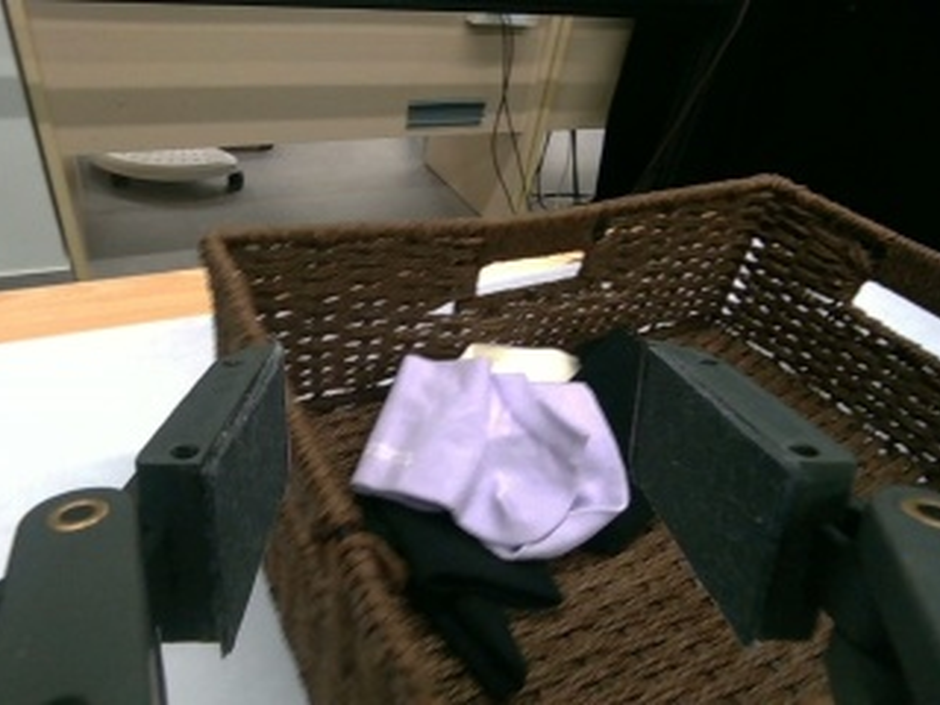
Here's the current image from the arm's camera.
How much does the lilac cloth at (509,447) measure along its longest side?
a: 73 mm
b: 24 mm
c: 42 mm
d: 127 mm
d
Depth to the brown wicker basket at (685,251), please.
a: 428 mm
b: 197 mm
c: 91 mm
a
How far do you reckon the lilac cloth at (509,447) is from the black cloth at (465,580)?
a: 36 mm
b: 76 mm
b
